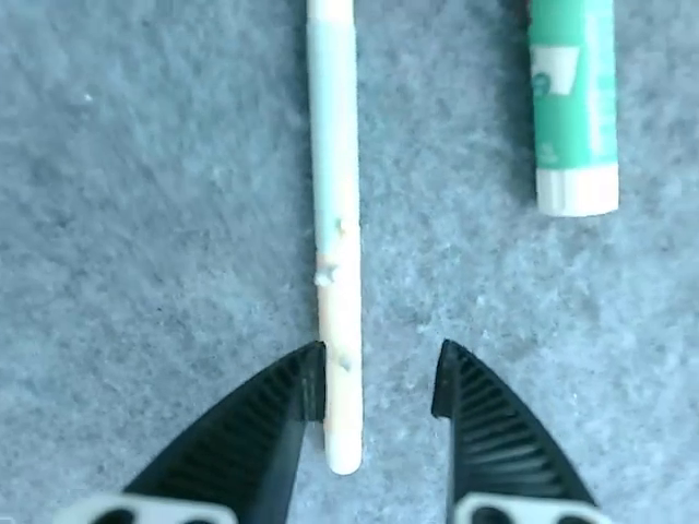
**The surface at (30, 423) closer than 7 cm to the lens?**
No.

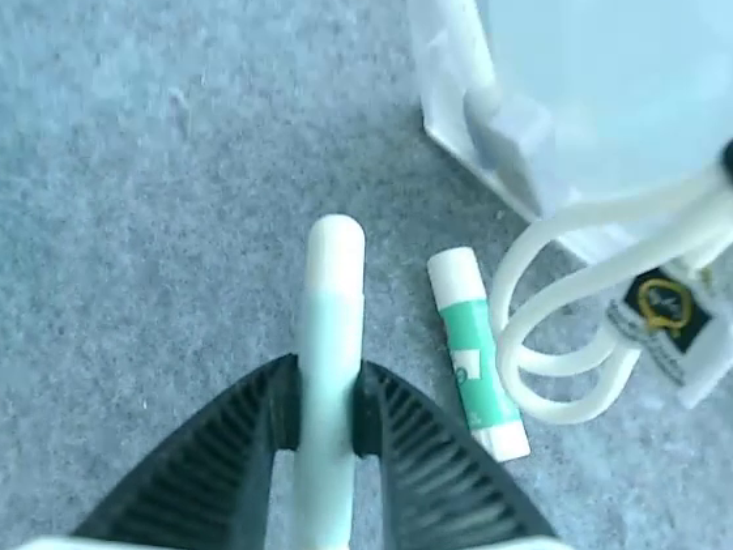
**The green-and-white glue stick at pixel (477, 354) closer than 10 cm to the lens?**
No.

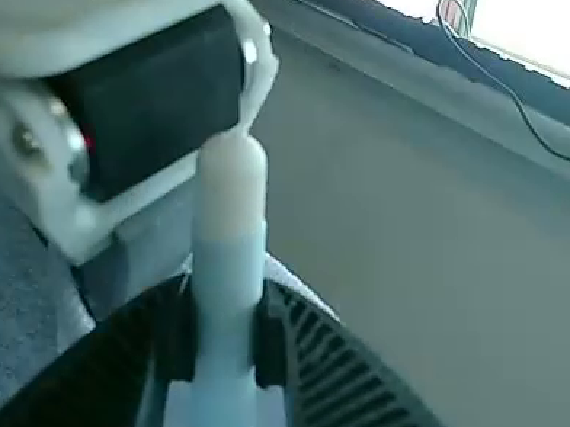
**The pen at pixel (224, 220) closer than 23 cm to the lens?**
Yes.

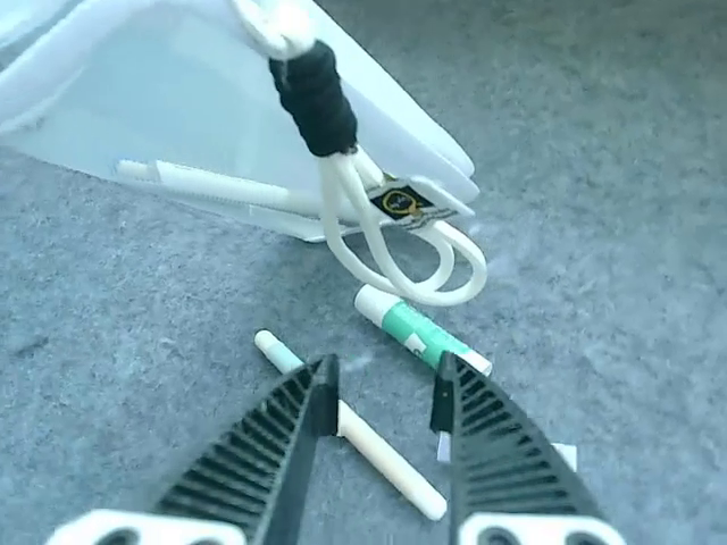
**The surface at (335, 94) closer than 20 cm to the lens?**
Yes.

